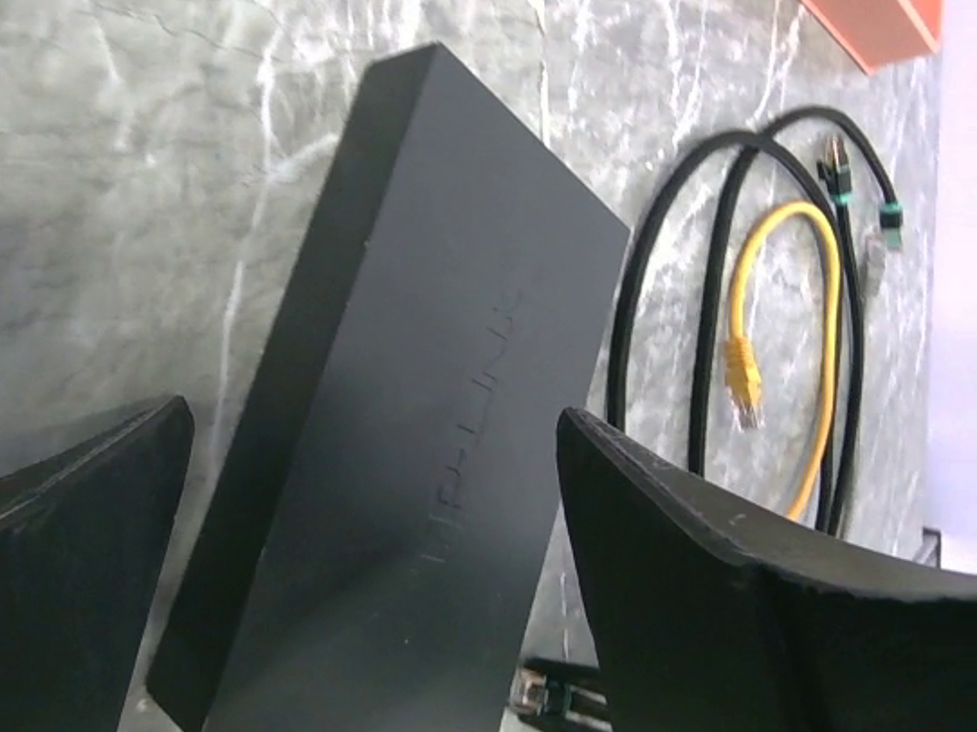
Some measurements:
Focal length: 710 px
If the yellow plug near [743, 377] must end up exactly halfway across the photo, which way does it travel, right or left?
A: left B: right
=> A
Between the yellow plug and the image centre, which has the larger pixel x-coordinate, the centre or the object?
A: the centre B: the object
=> B
